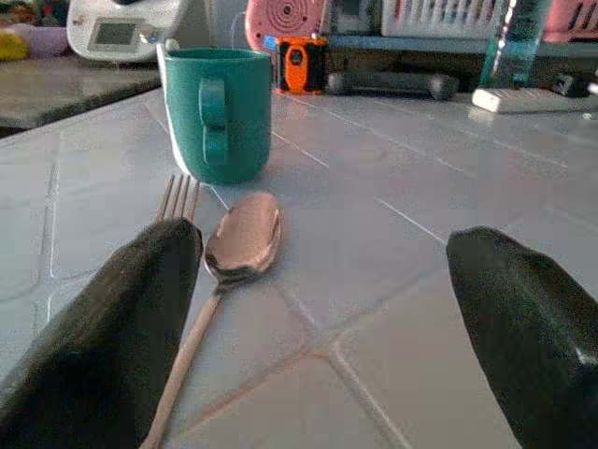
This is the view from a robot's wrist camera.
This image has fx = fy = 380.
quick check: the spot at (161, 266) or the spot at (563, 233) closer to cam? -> The spot at (161, 266).
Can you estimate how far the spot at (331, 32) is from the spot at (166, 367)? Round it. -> Approx. 28 in.
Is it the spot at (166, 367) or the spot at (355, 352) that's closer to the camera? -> The spot at (166, 367).
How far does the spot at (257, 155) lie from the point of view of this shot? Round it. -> Approx. 11 in.
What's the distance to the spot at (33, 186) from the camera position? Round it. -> Approx. 12 in.
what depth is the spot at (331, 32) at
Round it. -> Approx. 27 in.
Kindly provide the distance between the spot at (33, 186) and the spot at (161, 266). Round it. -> Approx. 11 in.
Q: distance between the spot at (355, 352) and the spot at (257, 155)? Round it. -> Approx. 7 in.
